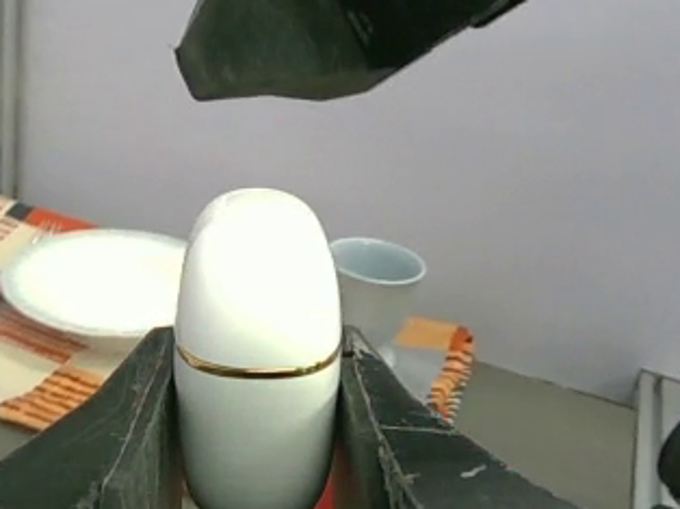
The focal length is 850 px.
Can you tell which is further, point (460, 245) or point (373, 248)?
point (460, 245)

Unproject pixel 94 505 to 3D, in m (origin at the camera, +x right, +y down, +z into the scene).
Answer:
(-0.022, 0.022, 0.074)

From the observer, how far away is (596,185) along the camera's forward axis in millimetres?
779

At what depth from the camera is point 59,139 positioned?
94.4 centimetres

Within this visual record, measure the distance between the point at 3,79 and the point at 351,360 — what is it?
2.996ft

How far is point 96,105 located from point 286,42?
2.470 feet

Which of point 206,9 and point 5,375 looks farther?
point 5,375

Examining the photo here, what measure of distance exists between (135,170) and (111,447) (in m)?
0.86

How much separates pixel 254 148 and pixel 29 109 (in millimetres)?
289

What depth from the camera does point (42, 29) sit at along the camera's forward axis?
2.974 feet

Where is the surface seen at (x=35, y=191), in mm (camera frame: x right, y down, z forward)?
(-364, -75, 980)

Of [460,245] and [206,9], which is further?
[460,245]

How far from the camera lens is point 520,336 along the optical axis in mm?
844

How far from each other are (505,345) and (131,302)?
366mm

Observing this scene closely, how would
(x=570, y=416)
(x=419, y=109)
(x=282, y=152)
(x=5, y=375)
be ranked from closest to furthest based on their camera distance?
(x=5, y=375) → (x=570, y=416) → (x=419, y=109) → (x=282, y=152)

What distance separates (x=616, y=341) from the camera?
0.82 meters

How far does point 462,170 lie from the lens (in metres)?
0.81

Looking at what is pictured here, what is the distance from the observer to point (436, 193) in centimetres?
82.1

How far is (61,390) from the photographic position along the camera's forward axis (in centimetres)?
62.9

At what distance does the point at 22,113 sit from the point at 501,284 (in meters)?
0.57

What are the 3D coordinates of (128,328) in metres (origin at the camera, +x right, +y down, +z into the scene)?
(-0.181, 0.063, 0.711)

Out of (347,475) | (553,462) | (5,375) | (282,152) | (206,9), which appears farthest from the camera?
(282,152)

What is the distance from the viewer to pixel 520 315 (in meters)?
0.84
